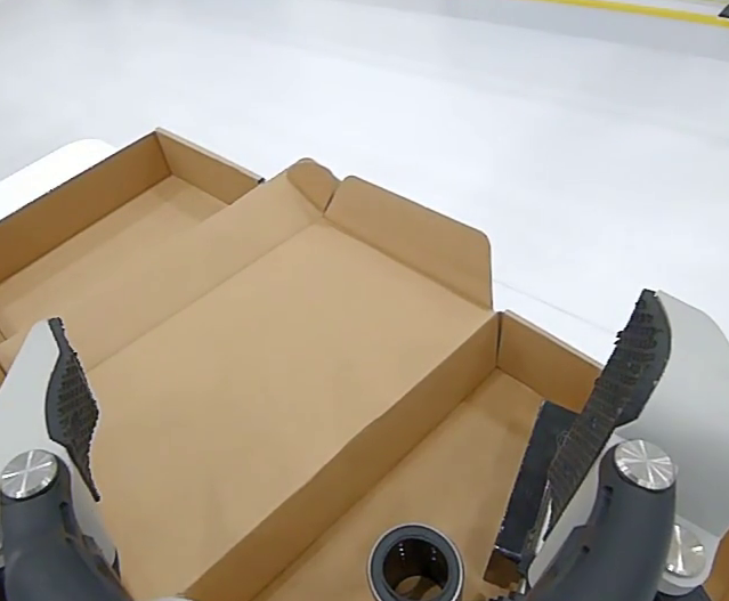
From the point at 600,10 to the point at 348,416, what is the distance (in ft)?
8.437

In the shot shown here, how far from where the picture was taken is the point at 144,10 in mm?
3297

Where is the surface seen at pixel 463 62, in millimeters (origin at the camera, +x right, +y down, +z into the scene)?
(377, -937, 2207)

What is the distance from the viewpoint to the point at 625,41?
7.004ft

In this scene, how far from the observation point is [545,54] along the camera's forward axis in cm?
215.7

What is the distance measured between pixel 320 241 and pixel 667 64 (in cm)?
202.9

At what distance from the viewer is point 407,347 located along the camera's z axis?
15.56 inches

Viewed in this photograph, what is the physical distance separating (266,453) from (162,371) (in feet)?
0.400

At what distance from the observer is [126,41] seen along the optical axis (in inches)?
117.81

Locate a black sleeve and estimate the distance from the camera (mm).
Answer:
(415, 568), 320 mm

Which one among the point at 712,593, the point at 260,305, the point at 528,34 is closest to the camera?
the point at 712,593

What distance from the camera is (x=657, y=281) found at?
1.326m

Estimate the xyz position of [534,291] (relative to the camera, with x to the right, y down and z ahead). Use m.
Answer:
(0.402, -0.006, 1.363)

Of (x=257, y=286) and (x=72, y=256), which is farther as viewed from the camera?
(x=72, y=256)

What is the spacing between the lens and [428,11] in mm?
2584

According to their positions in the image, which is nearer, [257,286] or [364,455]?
[364,455]

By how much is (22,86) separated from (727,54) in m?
3.255

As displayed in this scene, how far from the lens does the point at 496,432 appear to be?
41.1 centimetres
